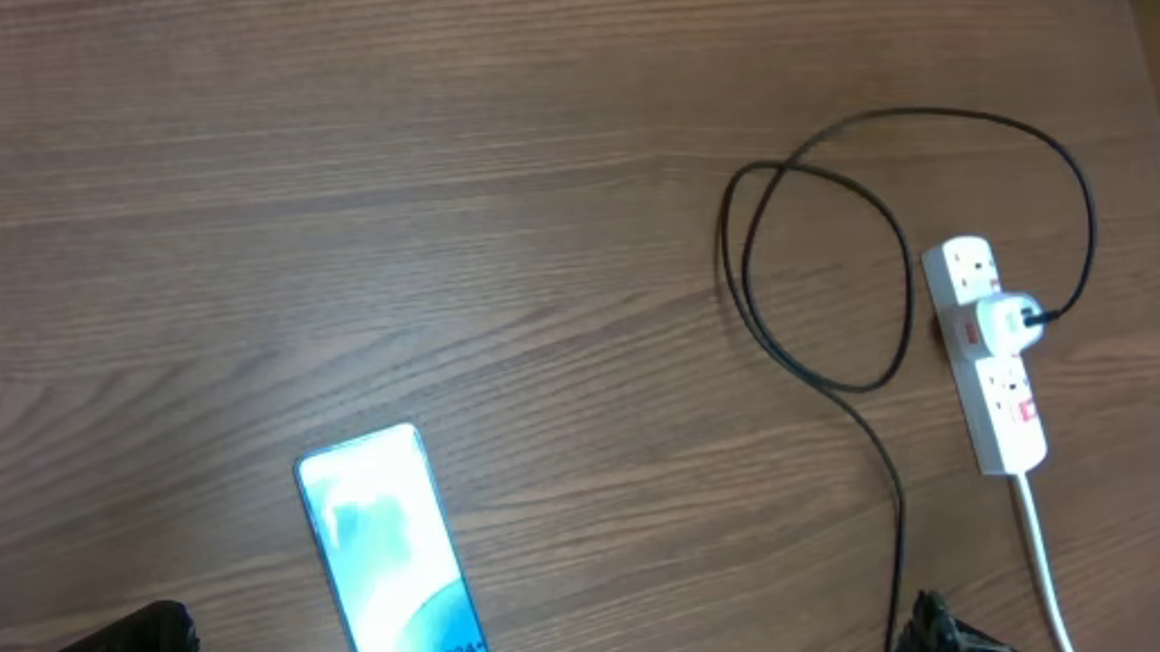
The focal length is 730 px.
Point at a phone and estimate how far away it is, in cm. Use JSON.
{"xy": [367, 482], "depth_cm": 44.1}
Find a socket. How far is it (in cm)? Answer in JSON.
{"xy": [963, 275], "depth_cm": 62.2}
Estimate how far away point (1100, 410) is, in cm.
70.6
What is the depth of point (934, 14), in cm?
69.8
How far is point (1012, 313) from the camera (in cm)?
59.4
